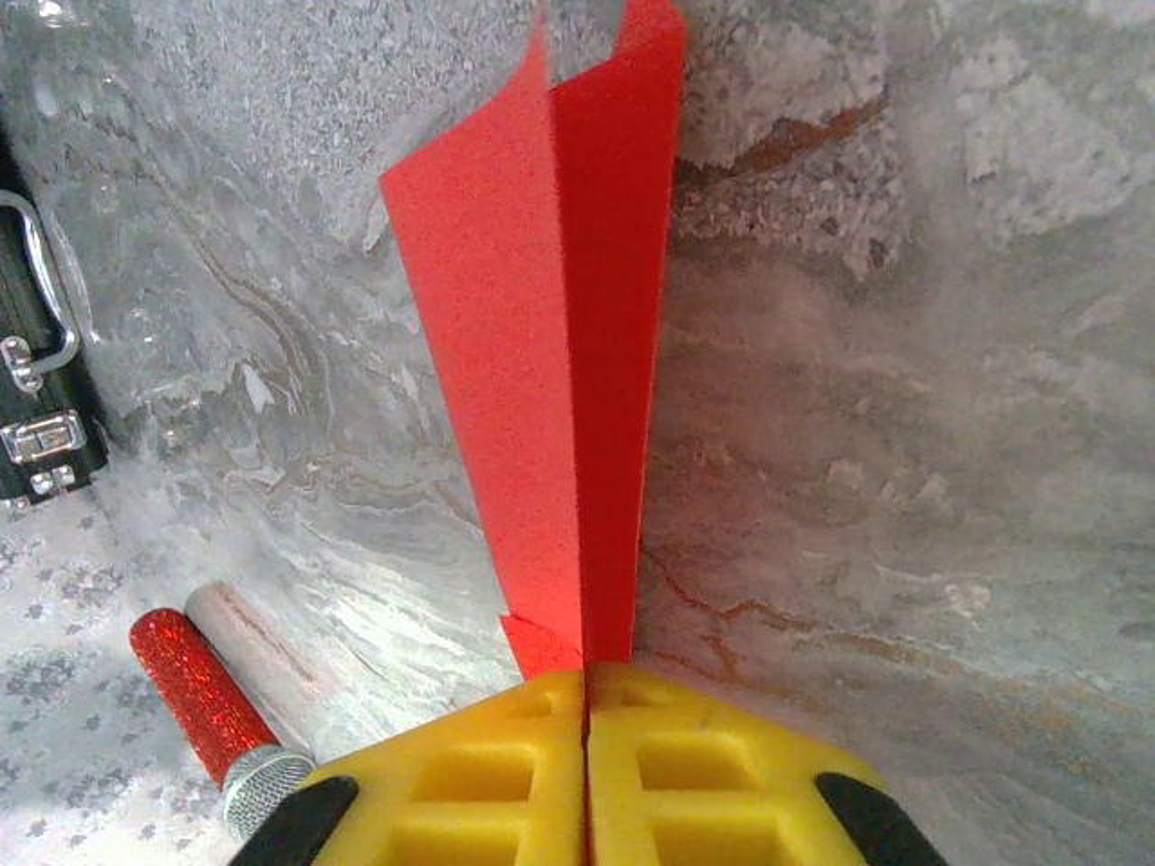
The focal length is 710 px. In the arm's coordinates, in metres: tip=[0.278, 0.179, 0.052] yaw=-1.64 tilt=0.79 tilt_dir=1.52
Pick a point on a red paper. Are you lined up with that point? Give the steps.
Red paper: at (531, 215)
Spot straight below the gripper: (749, 571)
Gap right in the image ≈ -0.037 m
Gap up in the image ≈ 0.056 m
Image right, in the arm's axes = (cos(yaw), sin(yaw)) = (cos(-1.64), sin(-1.64)) = (-0.069, -0.998)
Image up, in the arm's axes = (-sin(yaw), cos(yaw)) = (0.998, -0.069)
Move = gap right × image right + gap up × image up = -0.037 × (-0.069, -0.998) + 0.056 × (0.998, -0.069) = (0.058, 0.033) m
Goal = tip + move = (0.278, 0.179) + (0.058, 0.033) = (0.336, 0.212) m
Distance to move = √(0.058² + 0.033²) = 0.067 m
Lined up (within 0.02 m)? 0.067 ≥ 0.02, so no
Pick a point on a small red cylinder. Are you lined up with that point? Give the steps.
Small red cylinder: at (222, 726)
Spot straight below the gripper: (749, 571)
Gap right in the image ≈ -0.321 m
Gap up in the image ≈ -0.266 m
Image right, in the arm's axes = (cos(yaw), sin(yaw)) = (cos(-1.64), sin(-1.64)) = (-0.069, -0.998)
Image up, in the arm's axes = (-sin(yaw), cos(yaw)) = (0.998, -0.069)
Move = gap right × image right + gap up × image up = -0.321 × (-0.069, -0.998) + (-0.266) × (0.998, -0.069) = (-0.243, 0.339) m
Goal = tip + move = (0.278, 0.179) + (-0.243, 0.339) = (0.035, 0.518) m
Distance to move = √((-0.243)² + 0.339²) = 0.417 m
Lined up (within 0.02 m)? 0.417 ≥ 0.02, so no
